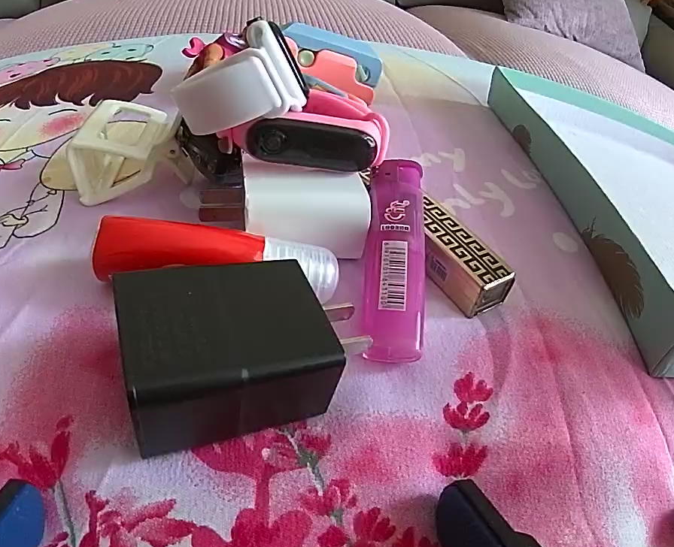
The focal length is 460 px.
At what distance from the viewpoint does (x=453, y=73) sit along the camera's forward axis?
0.358 metres

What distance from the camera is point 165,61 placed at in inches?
12.01

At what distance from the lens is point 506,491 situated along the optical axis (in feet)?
0.355

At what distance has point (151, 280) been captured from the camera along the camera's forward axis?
0.354ft

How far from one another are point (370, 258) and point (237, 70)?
2.90 inches

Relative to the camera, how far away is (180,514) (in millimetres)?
90

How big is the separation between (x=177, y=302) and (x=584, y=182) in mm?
191

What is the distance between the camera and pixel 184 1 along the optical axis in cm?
54.0

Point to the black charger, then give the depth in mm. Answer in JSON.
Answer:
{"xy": [226, 347], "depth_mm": 99}

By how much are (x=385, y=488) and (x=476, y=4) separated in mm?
1078

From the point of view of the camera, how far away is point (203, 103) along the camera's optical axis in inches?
5.51

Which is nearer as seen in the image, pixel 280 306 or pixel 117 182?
pixel 280 306

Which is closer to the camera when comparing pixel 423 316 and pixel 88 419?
pixel 88 419

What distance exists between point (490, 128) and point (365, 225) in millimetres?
178

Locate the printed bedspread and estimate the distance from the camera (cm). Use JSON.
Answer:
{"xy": [241, 512], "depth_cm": 9.3}

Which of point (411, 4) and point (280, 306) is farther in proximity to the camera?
point (411, 4)

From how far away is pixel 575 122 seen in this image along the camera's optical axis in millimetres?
316

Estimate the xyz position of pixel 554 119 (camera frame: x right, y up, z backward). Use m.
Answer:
(0.170, 0.122, -0.315)

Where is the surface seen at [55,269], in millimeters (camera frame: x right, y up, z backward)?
(-98, 5, -142)
